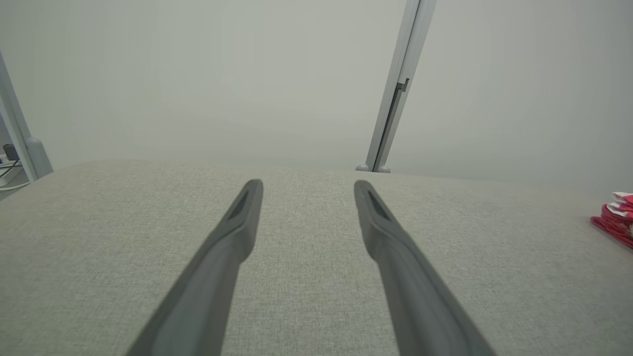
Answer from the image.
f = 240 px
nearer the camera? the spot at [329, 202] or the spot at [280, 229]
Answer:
The spot at [280, 229]
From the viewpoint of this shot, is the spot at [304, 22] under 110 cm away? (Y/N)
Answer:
Y
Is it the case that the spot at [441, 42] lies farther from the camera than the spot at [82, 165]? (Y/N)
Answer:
Y
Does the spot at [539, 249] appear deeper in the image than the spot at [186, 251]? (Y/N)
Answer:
Y
